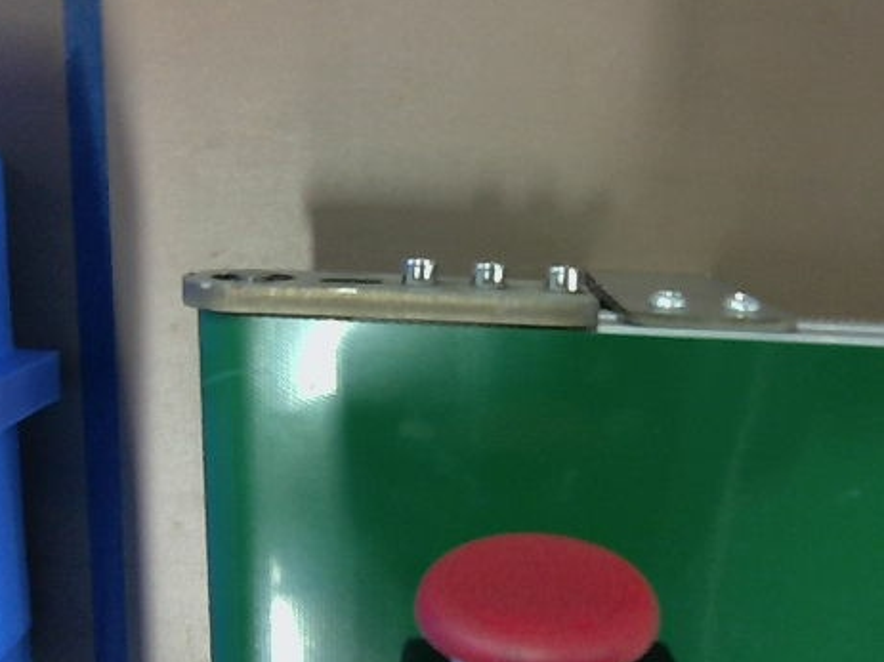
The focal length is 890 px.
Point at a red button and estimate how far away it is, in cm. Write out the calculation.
Location: (533, 609)
Endpoints: (417, 611), (657, 611)
Apparent size = 657 − 417 = 240 px
Physical size ≈ 3.9 cm
Distance from the camera = focal length × physical size ÷ apparent size = 890 × 3.9 ÷ 240 = 14.5 cm
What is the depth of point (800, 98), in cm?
22.7
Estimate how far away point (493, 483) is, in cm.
18.1
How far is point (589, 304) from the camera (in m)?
0.173
